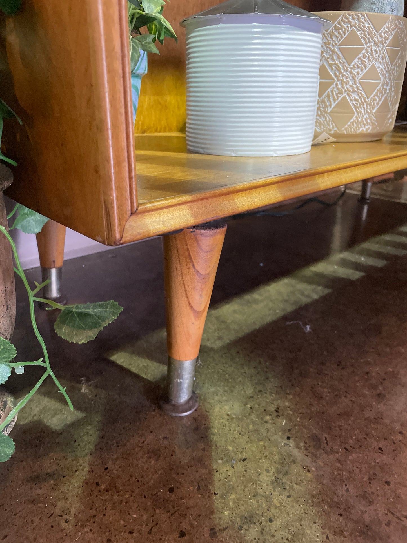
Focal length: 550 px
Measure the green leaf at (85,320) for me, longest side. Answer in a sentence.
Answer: Measured end to end, the green leaf at (85,320) is approximately 5.5cm.
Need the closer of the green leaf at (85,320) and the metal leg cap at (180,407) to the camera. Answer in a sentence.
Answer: Of the two, the green leaf at (85,320) and the metal leg cap at (180,407), the one nearest the camera is the green leaf.
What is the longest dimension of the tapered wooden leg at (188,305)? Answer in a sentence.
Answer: In real life, the tapered wooden leg at (188,305) is about 15.7cm long.
